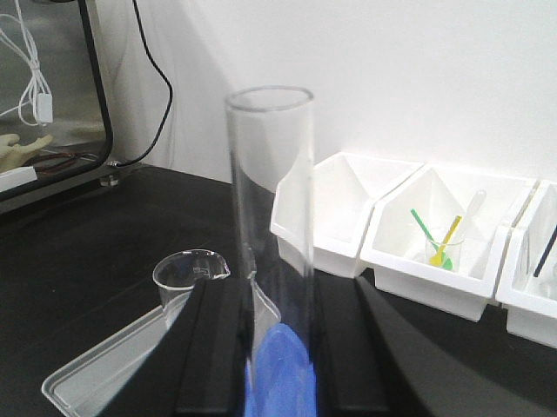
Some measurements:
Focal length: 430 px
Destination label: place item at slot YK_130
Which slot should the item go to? Slot YK_130.
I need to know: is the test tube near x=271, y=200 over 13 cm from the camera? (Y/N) N
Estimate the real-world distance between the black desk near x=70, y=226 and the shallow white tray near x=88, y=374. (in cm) 45.9 cm
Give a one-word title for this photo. Labware
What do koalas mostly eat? Koalas mostly eat eucalyptus leaves.
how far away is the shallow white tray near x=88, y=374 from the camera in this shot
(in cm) 46.8 cm
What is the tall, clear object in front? It is a transparent cylinder with a blue part at its bottom.
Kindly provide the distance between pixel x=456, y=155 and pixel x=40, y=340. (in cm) 63.3 cm
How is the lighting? Bright and fairly even.
